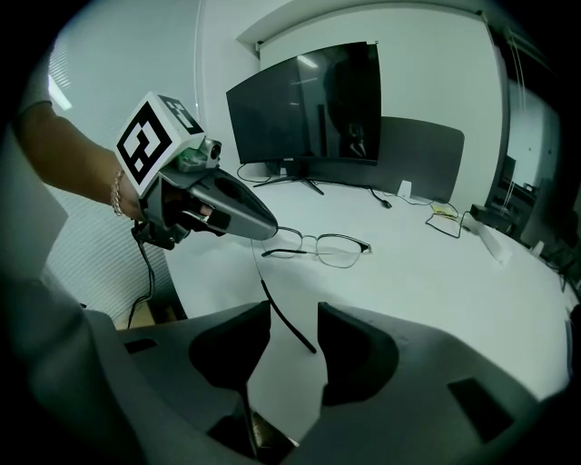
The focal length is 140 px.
Comparing the surface at x=342, y=217 with the surface at x=222, y=200, the nearer to the camera is the surface at x=222, y=200.
Looking through the camera, the surface at x=348, y=235 is about 25 cm away.
Behind the surface at x=197, y=301, at a greater camera distance, sits the surface at x=390, y=213, by 15 cm.
Between the surface at x=308, y=276 and the surface at x=320, y=121, the greater distance from the camera belongs to the surface at x=320, y=121.
The segment joining the surface at x=342, y=217 and the surface at x=320, y=121 has a length of 33 cm.
